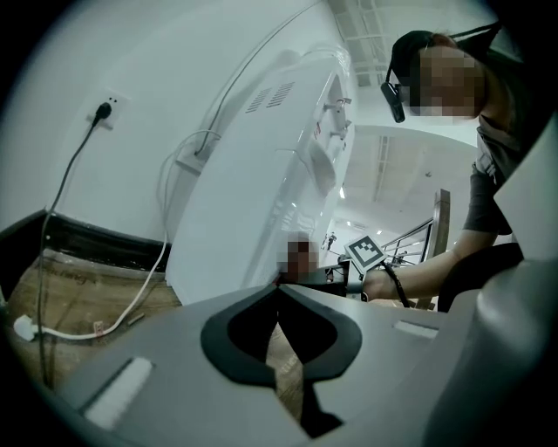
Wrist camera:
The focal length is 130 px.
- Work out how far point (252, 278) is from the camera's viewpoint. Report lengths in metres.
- Approx. 0.192 m
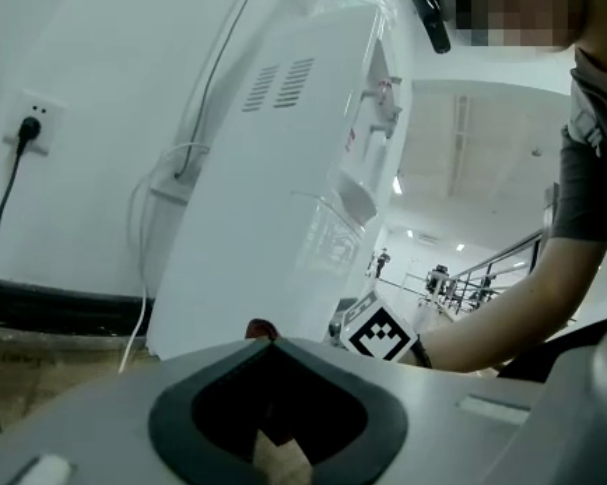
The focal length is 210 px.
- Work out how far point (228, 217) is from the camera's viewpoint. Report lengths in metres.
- Approx. 0.319 m
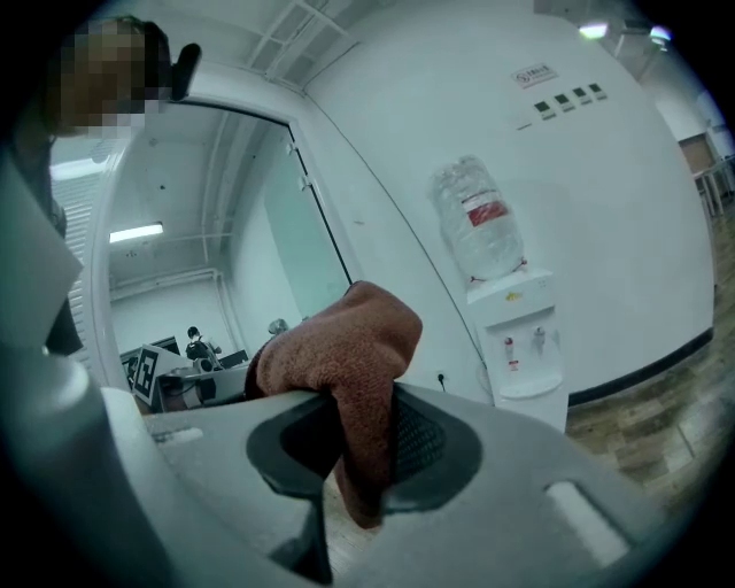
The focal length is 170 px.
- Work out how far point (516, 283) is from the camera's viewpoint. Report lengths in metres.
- Approx. 0.433 m
